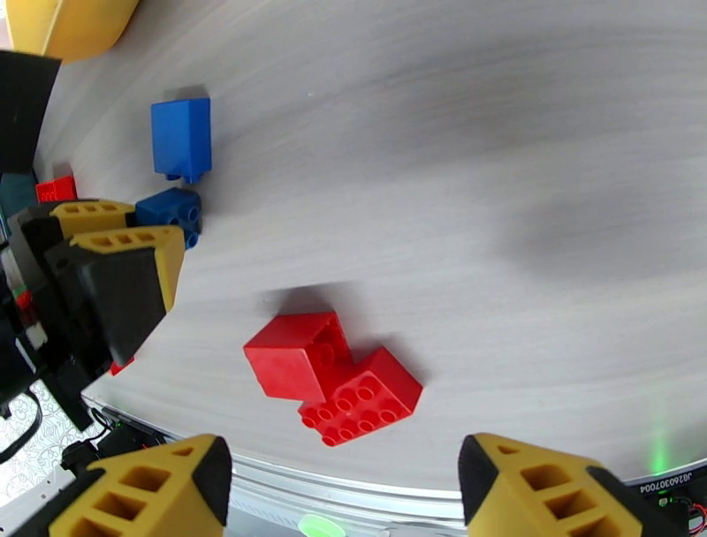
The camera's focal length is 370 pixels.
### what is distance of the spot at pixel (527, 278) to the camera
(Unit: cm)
around 13.3 cm

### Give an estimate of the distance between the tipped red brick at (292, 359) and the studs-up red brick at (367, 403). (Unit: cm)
around 4.2 cm

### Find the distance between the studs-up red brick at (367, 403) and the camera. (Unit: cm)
around 16.8 cm

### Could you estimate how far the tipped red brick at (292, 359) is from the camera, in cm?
around 16.0 cm

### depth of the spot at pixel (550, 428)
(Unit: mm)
around 155 mm

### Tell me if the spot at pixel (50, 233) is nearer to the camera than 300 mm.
yes

